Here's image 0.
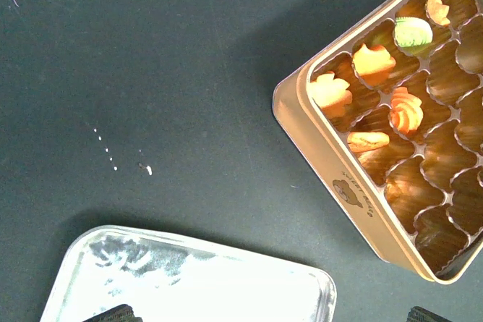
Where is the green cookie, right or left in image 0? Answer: right
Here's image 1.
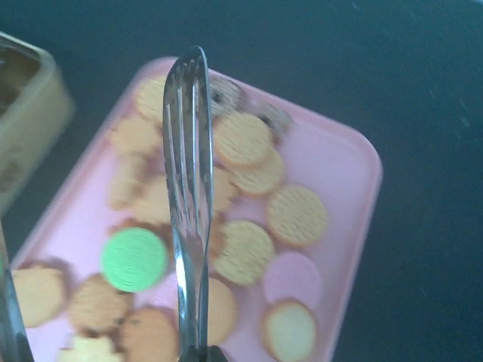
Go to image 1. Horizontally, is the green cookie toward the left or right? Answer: left
